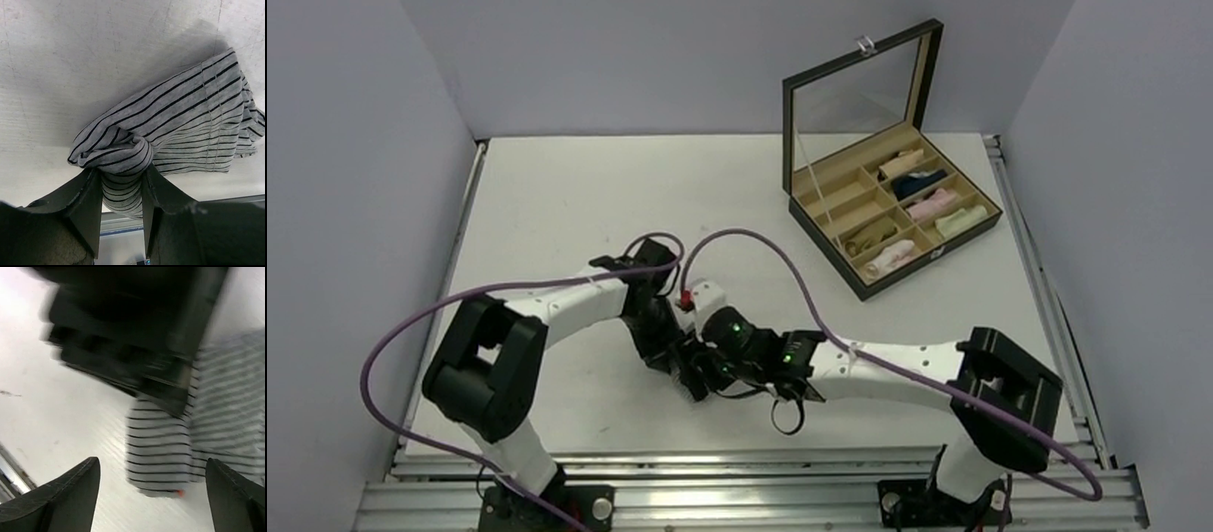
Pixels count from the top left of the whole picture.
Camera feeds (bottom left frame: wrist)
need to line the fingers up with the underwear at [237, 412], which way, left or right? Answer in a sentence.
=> For alignment with the underwear at [237, 412], the direction of travel is right.
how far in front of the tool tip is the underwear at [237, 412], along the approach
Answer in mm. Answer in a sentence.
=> For the fingertips to be even with the underwear at [237, 412], the arm must advance 52mm.
